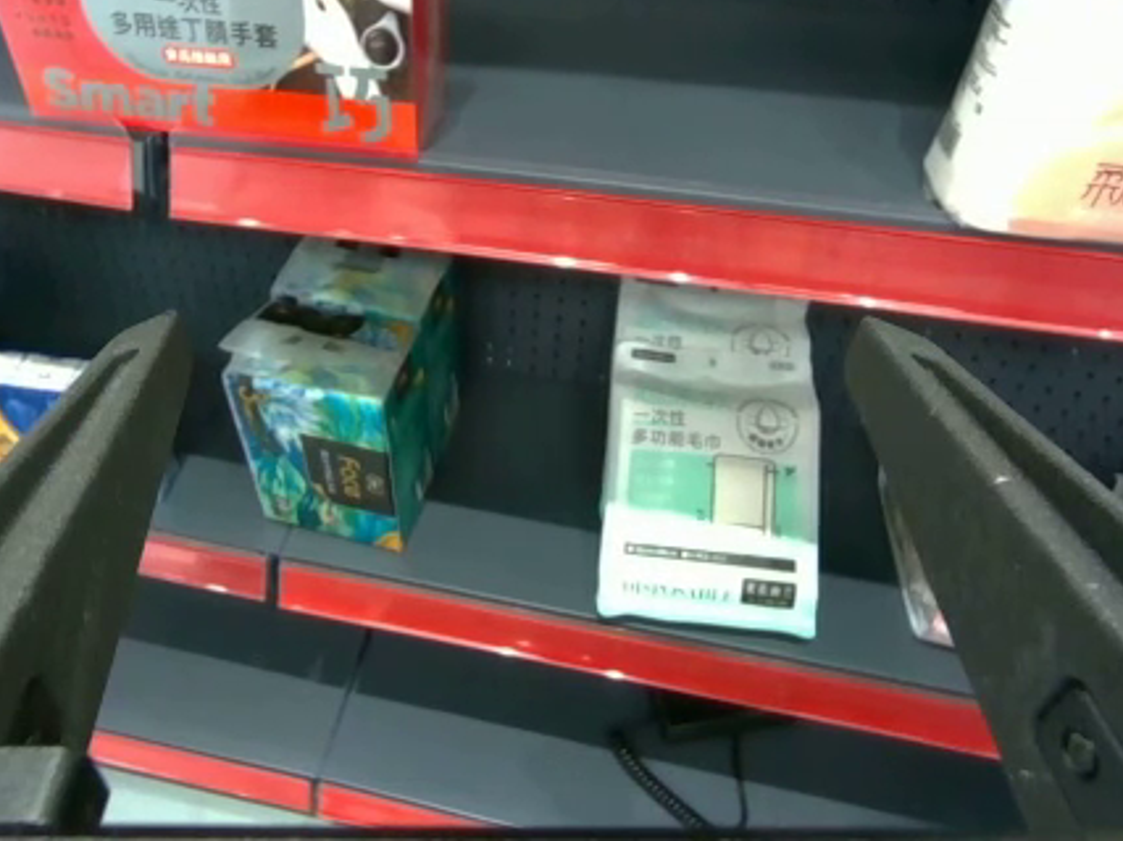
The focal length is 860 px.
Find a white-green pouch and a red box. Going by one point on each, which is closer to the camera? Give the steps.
White-green pouch: at (708, 500), depth: about 68.0 cm
Red box: at (211, 17), depth: about 42.3 cm
Depths: 42.3 < 68.0
Answer: red box
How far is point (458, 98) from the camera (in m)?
0.51
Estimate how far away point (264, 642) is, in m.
0.99
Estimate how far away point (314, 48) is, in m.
0.42
